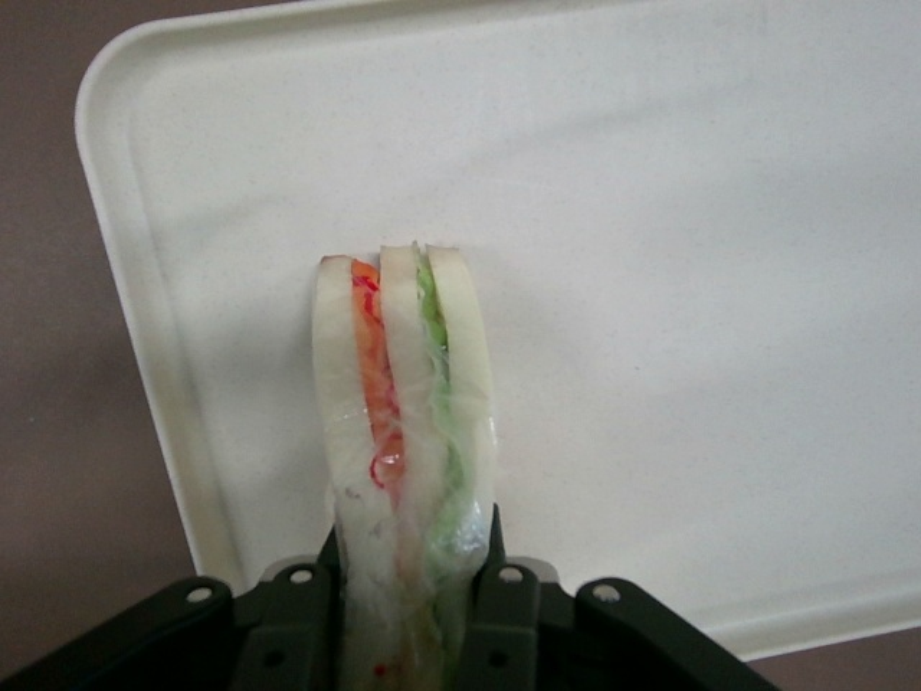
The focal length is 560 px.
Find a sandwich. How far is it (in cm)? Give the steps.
Location: (406, 434)
Opposite edges: (330, 475), (492, 462)
Apparent span = √((492 - 330)² + (475 - 462)²) = 163 px
Real span ≈ 4.3 cm
Distance from the camera = focal length × real span / apparent span = 560 × 4.3 / 163 = 14.8 cm
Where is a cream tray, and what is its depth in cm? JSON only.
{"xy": [691, 259], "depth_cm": 21.1}
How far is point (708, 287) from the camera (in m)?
0.214
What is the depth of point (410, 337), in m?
0.163
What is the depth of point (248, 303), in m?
0.198
